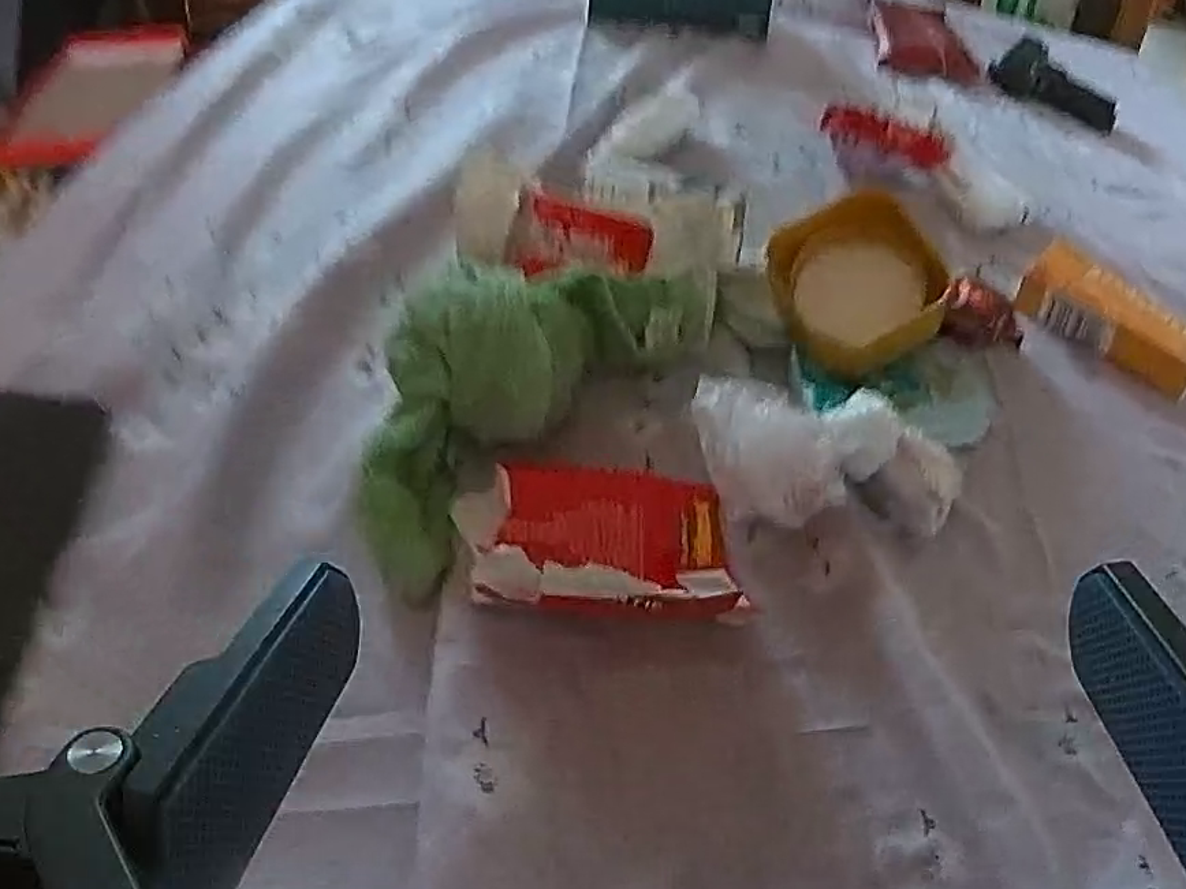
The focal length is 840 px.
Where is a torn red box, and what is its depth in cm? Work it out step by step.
Position in the image: (607, 551)
Opposite edges: (460, 528), (725, 548)
Size in the image = √((725 - 460)² + (548 - 528)²) = 266 px
Real size ≈ 8.9 cm
Distance from the camera = focal length · real size / size in the image = 840 · 8.9 / 266 = 28.1 cm
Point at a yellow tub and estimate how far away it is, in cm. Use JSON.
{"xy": [860, 284], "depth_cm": 34.2}
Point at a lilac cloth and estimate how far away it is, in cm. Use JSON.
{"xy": [723, 851], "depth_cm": 20.1}
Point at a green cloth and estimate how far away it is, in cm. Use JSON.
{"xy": [504, 359], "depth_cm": 27.3}
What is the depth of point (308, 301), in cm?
34.1
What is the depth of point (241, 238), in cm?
37.1
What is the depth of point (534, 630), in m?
0.246
